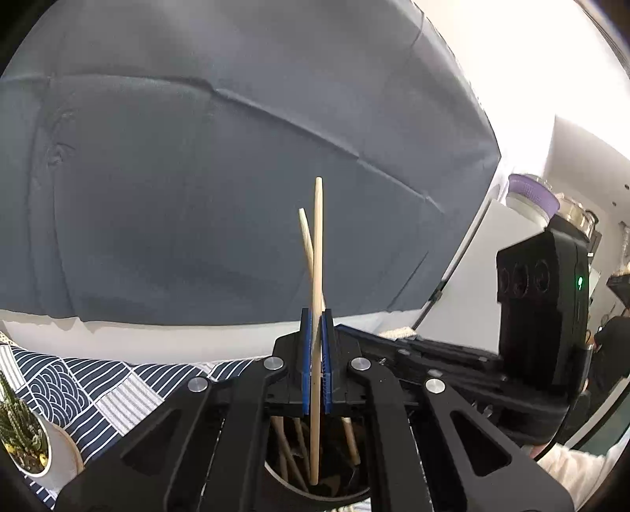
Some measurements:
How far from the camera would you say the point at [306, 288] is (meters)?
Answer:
0.414 meters, roughly.
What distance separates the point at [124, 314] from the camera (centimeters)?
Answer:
About 25.3 centimeters.
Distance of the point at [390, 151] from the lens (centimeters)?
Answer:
It's about 33.8 centimeters away.
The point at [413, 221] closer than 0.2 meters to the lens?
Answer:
no
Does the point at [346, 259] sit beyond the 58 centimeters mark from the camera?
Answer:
no
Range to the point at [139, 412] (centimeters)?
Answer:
I'd estimate 17.6 centimeters.
